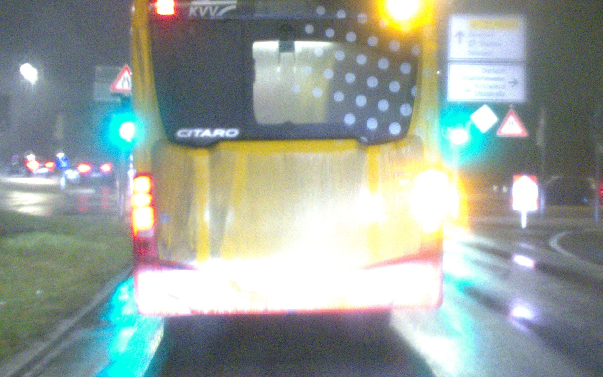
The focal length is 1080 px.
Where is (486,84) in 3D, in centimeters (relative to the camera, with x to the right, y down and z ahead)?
(533, -283, 3078)

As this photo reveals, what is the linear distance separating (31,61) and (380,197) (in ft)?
13.9

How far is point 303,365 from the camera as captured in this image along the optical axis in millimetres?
8321

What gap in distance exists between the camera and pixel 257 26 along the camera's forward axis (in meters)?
8.10

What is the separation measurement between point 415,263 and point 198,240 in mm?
1653

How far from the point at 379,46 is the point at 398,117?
547mm

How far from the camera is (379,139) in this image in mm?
8134

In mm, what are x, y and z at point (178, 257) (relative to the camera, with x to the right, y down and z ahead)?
(-908, 541, 8107)

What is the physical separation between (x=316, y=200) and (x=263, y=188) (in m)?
0.41

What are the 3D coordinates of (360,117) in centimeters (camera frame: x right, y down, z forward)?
(46, -51, 814)

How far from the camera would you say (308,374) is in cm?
815

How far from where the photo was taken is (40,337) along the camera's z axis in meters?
9.23

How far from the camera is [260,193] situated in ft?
26.5

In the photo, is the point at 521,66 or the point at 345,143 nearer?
the point at 345,143

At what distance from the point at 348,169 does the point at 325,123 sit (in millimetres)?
390

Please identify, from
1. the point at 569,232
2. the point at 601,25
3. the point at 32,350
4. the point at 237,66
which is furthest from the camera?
the point at 601,25

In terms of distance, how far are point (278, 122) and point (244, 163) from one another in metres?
0.39

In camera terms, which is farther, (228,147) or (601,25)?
(601,25)

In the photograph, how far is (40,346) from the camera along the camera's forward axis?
888cm

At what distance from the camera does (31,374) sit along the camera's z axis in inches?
311

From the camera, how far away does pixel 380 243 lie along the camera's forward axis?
8155mm

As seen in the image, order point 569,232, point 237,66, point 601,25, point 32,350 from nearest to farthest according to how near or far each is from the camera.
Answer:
point 237,66 < point 32,350 < point 569,232 < point 601,25

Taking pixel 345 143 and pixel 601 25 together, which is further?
pixel 601 25
